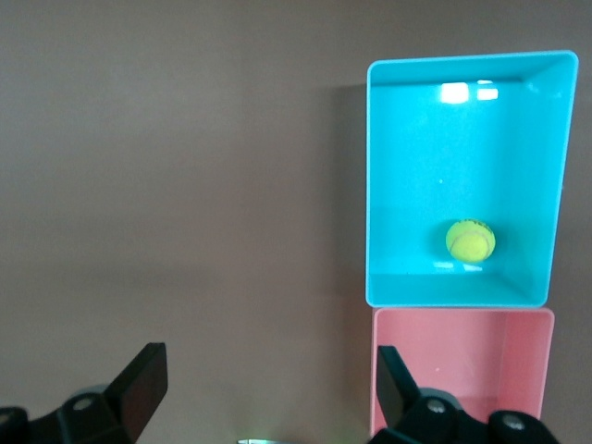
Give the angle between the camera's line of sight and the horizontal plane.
Approx. 77°

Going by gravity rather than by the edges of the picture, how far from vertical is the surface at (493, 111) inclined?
Approx. 89°

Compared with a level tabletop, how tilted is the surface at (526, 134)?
Approx. 84°

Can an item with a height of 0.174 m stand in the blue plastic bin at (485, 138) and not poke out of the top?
No

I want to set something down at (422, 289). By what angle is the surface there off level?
Approx. 86°

